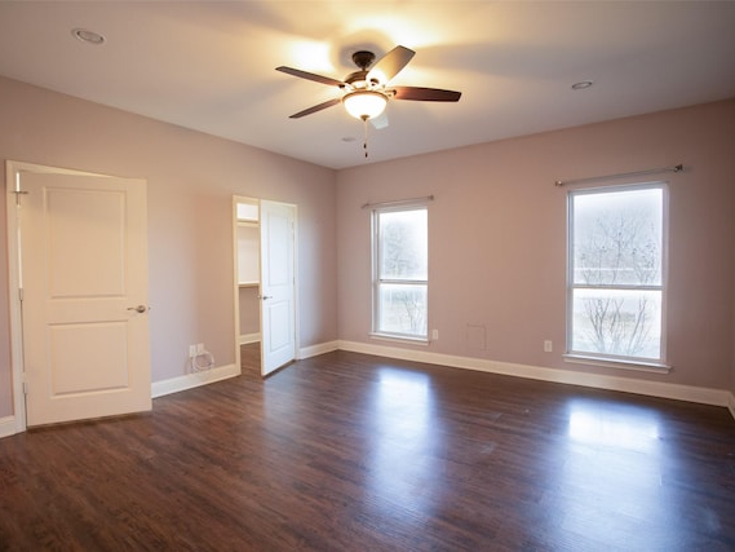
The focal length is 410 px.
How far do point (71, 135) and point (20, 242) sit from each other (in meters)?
1.01

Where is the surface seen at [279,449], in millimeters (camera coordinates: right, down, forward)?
(-631, 1239, 2919)

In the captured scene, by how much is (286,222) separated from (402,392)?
8.56 feet

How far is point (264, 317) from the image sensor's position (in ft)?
15.7

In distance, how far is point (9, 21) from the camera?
2.35 metres

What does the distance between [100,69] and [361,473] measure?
3.37m

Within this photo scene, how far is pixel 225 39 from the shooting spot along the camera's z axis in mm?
2600

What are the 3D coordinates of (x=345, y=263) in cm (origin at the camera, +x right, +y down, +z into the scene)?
(-34, -20, 626)

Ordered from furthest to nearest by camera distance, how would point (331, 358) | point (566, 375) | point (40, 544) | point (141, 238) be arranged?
point (331, 358) > point (566, 375) > point (141, 238) > point (40, 544)

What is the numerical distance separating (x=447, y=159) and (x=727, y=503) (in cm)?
411

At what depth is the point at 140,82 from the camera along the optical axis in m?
3.16

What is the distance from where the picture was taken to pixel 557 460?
2.78m

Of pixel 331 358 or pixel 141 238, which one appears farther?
pixel 331 358

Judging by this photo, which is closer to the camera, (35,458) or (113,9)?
(113,9)

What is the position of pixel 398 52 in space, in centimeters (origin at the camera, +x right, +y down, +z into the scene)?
(17, -126, 233)

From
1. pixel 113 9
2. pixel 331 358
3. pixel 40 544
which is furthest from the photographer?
pixel 331 358

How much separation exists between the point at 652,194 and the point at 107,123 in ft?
17.1

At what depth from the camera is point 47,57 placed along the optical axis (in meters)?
2.76

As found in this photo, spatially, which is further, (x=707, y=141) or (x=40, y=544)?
(x=707, y=141)

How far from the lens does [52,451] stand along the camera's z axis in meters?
2.86

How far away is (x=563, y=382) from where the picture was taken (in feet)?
14.9

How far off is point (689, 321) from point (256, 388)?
4.28 meters

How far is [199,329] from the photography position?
14.5ft
